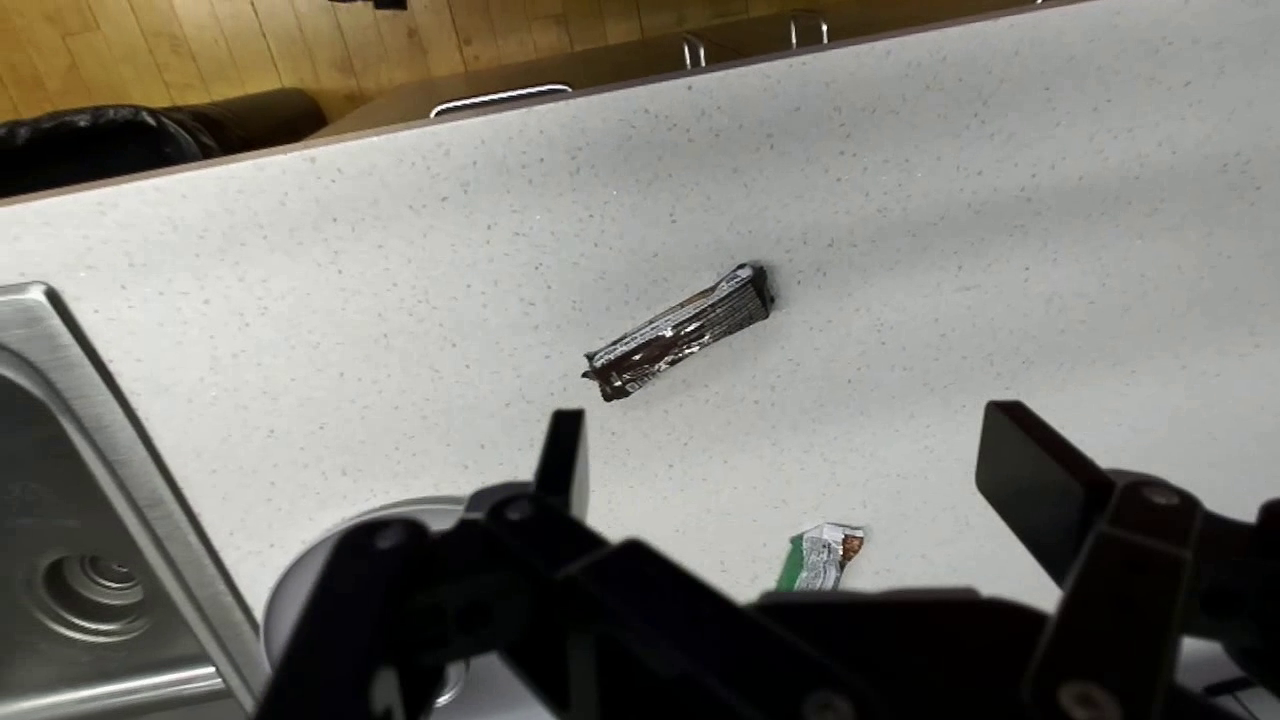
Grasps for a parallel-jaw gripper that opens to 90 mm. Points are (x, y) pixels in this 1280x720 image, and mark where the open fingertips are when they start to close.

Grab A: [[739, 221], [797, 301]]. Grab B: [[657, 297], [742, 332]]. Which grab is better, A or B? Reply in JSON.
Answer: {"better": "B", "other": "slips"}

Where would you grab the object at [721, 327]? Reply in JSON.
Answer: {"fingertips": [[657, 280], [716, 356]]}

